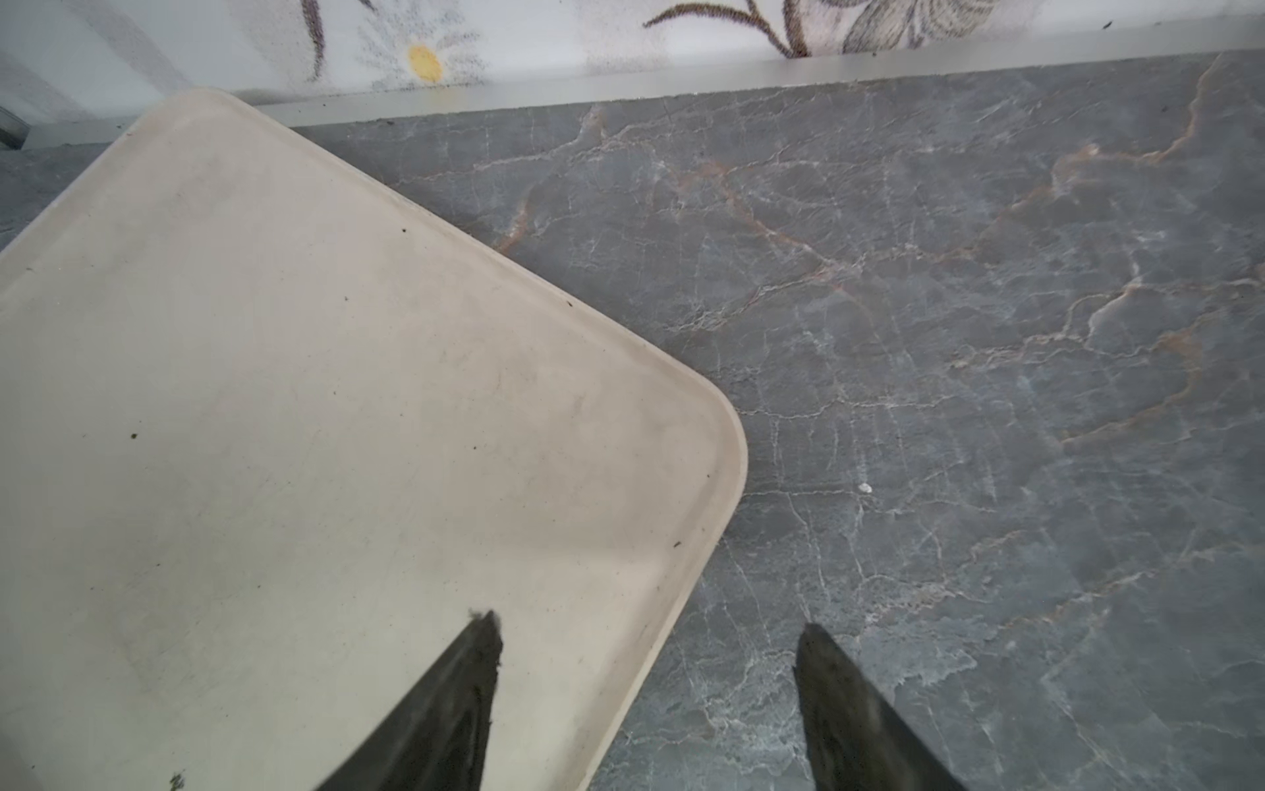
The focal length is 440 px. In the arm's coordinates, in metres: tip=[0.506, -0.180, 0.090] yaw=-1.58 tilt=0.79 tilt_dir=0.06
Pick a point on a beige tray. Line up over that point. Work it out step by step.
Beige tray: pixel (331, 438)
Spot straight below the gripper: (657, 603)
Offset right in the image: about -0.149 m
Offset up in the image: about 0.065 m
Image right, in the arm's axes = (cos(yaw), sin(yaw)) = (cos(-1.58), sin(-1.58)) = (-0.009, -1.000)
Image up, in the arm's axes = (-sin(yaw), cos(yaw)) = (1.000, -0.009)
Move = offset right * image right + offset up * image up = -0.149 * (-0.009, -1.000) + 0.065 * (1.000, -0.009) = (0.066, 0.148) m
Goal = tip + move = (0.506, -0.180) + (0.066, 0.148) = (0.572, -0.032) m
Distance to move = sqrt(0.066^2 + 0.148^2) = 0.162 m
Already lined up (within 0.02 m)? 0.162 >= 0.02, so no
